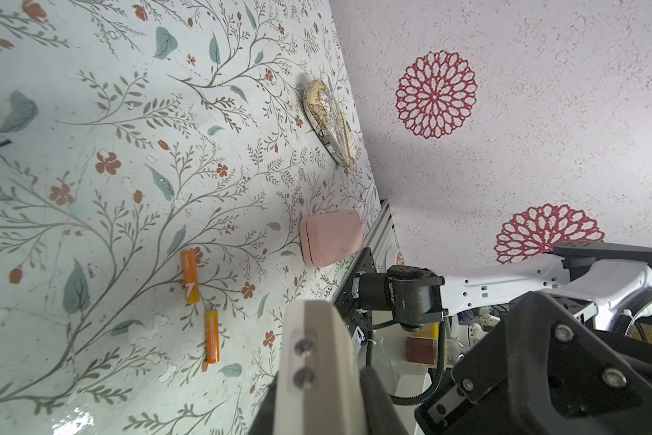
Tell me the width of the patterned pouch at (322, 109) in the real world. 5.3 centimeters
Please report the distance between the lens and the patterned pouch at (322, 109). 44.7 centimeters
